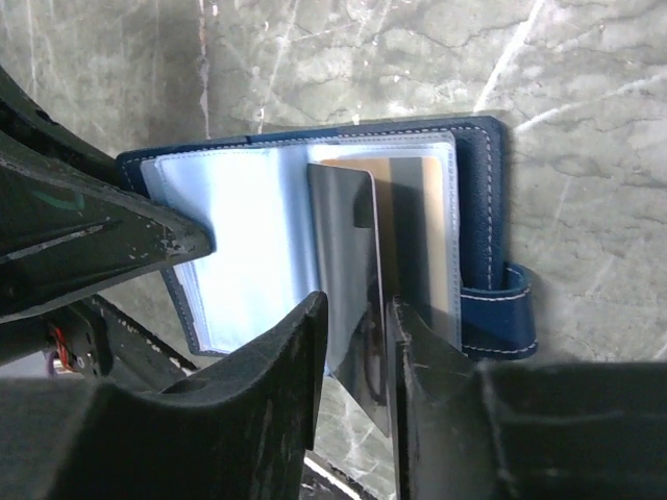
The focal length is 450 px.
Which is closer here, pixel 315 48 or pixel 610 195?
pixel 610 195

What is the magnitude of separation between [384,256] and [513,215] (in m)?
0.04

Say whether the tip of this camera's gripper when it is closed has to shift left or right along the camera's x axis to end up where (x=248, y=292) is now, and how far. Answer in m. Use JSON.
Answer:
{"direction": "left", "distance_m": 0.044}

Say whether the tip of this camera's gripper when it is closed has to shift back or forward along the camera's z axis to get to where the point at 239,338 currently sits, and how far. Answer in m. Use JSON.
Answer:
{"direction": "forward", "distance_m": 0.063}

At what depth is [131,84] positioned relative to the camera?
0.24m

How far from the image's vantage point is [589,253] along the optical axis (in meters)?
0.12

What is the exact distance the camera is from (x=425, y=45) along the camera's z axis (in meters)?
0.13

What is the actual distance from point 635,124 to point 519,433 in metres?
0.10

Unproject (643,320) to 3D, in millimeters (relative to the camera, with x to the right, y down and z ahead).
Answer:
(82, 19, 112)

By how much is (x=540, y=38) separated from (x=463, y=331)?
8.6 centimetres

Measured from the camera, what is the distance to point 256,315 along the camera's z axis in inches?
7.92

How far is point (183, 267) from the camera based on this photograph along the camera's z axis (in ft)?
0.68

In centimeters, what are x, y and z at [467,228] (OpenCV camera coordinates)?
(4.0, -0.6, 13.3)

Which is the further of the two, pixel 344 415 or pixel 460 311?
pixel 344 415

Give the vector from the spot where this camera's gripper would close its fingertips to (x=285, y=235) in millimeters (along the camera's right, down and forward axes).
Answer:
(-26, -23, 28)

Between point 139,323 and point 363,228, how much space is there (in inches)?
9.04

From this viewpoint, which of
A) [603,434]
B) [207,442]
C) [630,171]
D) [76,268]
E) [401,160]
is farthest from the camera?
[76,268]

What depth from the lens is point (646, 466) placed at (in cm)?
2.7

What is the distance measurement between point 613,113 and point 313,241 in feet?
0.35

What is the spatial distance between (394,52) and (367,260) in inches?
2.62

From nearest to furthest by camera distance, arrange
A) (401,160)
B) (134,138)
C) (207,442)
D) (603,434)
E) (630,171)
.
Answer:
(603,434) < (207,442) < (630,171) < (401,160) < (134,138)

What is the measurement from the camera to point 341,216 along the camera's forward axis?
0.512 ft

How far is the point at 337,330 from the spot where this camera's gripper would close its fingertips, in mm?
29

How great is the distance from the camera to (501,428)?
0.04 metres

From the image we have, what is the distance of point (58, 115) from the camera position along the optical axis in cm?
30.9

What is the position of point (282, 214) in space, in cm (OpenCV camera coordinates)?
(-1.9, -1.4, 17.4)

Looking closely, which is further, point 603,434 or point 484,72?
point 484,72
